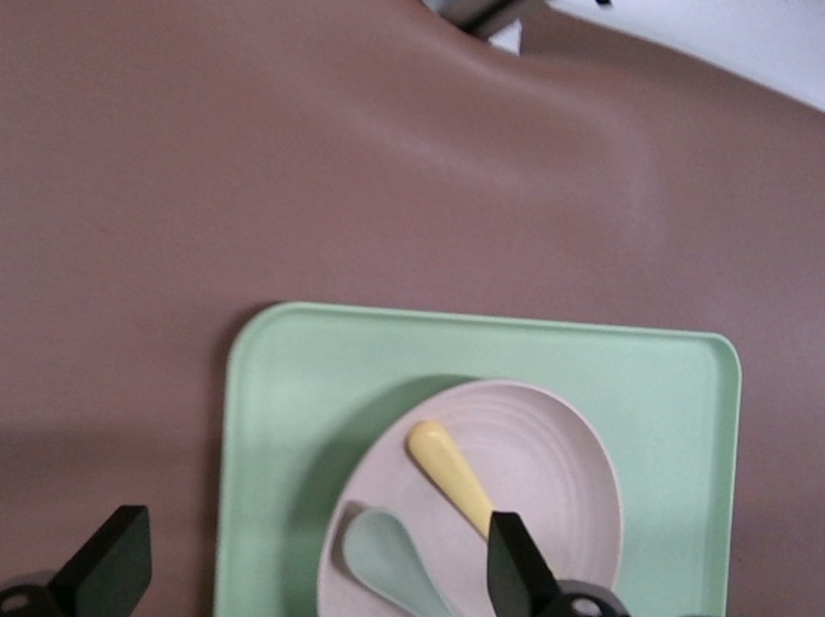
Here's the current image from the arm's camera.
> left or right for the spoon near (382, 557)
right
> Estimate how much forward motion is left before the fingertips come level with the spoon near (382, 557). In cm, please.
12.8 centimeters
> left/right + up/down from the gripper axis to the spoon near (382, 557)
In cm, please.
right: 2.4 centimeters / down: 7.0 centimeters
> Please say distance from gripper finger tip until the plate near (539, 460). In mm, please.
213 millimeters
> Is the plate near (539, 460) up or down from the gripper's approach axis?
down
